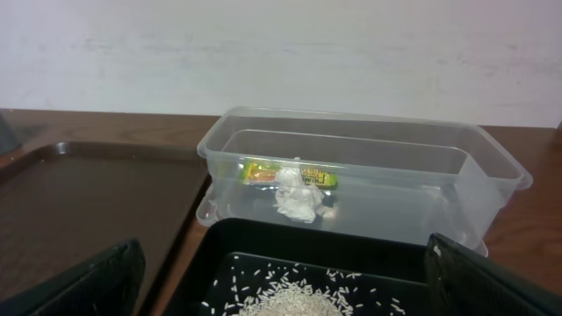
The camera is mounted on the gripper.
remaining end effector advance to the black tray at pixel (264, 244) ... 152 mm.
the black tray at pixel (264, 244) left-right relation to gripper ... Left.
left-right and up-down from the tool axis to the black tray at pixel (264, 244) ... Left: 15 mm, then down: 128 mm.
